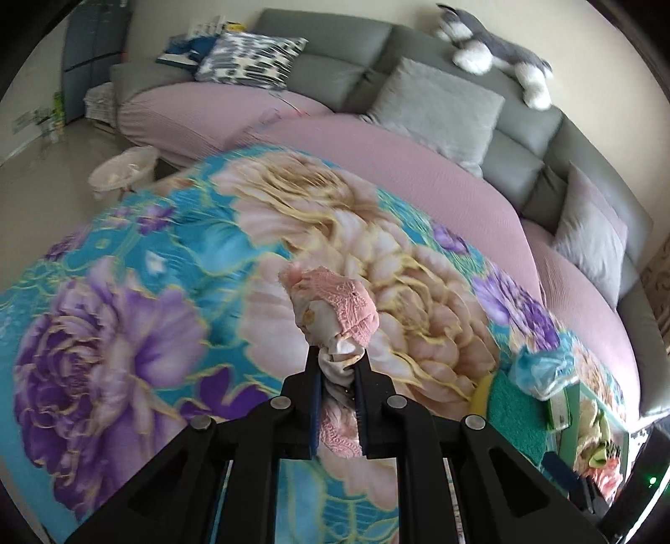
Query: Which has the larger depth value, point (236,330) or point (321,201)?
(A) point (321,201) (B) point (236,330)
Result: (A)
Query: Which has the larger depth value, point (405,242) or point (405,389)?
(A) point (405,389) (B) point (405,242)
Result: (B)
Query: Which has the larger depth value, point (514,374) or point (151,144)?
(A) point (151,144) (B) point (514,374)
Result: (A)
Query: How far off is point (212,332) from whoever took this picture?
(A) 1.9 inches (B) 6.8 inches (C) 3.6 inches
Result: (B)
